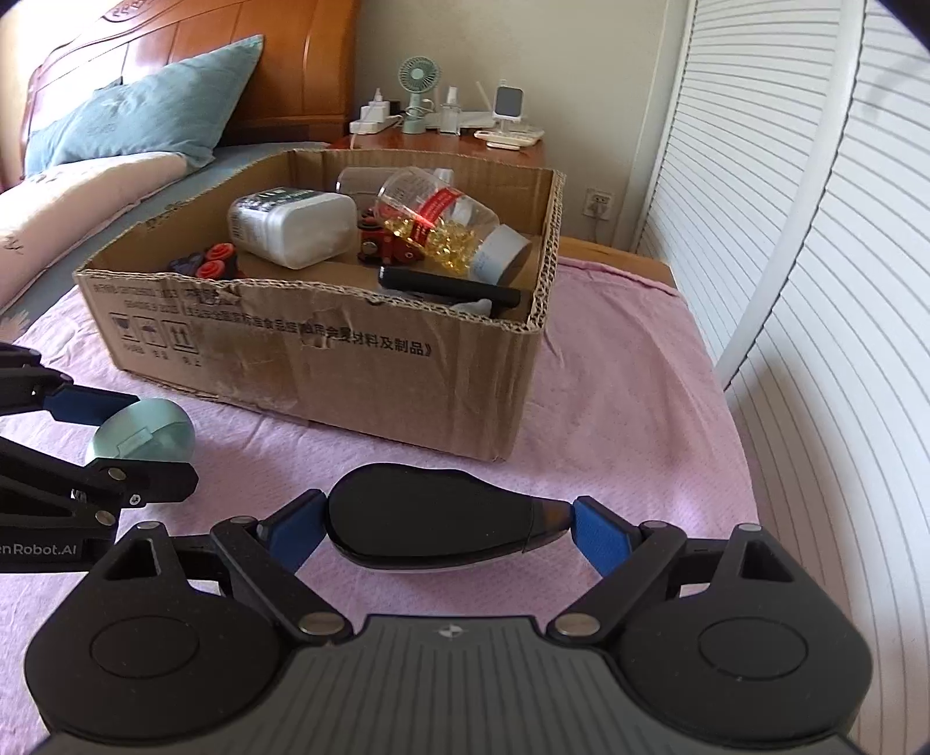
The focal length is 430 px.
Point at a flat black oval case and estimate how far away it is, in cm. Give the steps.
Position in the image: (436, 517)
Opposite edges: (324, 512), (568, 530)
Span in the image = √((568 − 324)² + (530 − 512)²) = 245 px
Real span ≈ 7.6 cm
Distance from the camera = focal length × real span ÷ span in the image = 430 × 7.6 ÷ 245 = 13.3 cm
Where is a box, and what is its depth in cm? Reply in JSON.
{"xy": [407, 371], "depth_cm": 16.2}
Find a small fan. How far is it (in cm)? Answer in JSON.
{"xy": [415, 93], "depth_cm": 86.3}
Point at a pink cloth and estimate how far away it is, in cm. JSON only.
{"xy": [610, 406], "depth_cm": 22.9}
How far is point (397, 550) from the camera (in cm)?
11.8
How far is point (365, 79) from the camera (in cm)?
96.2
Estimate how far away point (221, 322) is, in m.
0.166
